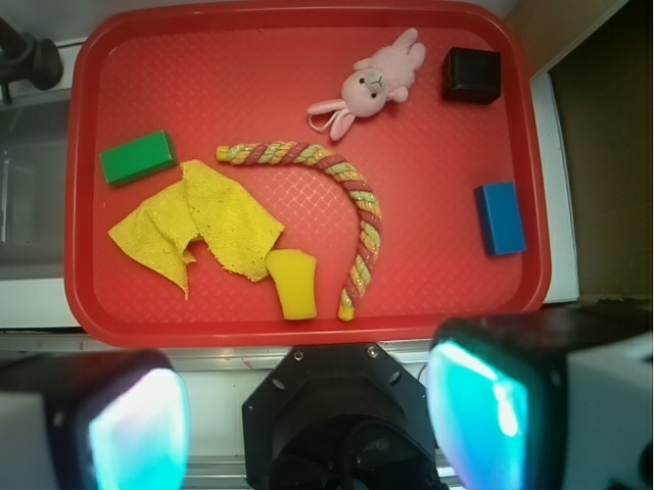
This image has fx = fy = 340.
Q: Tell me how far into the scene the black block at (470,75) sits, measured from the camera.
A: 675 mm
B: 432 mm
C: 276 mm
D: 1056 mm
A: C
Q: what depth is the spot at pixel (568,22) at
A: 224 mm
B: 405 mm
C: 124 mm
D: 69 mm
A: A
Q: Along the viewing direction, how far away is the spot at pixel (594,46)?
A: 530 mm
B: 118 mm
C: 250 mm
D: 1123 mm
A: C
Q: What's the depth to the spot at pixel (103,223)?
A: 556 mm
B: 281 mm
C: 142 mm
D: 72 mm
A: B
